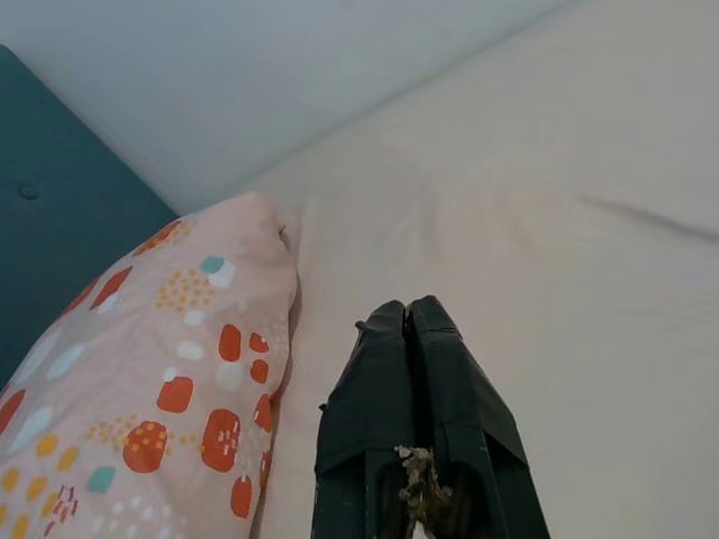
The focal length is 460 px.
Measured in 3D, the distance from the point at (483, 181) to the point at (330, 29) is 472 mm.
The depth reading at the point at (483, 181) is 471 mm.
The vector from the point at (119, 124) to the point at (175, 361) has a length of 682 mm.
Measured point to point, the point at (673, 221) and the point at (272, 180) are 656 mm apart.
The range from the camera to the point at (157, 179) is 923 mm.
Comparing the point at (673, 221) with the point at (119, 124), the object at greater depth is the point at (119, 124).
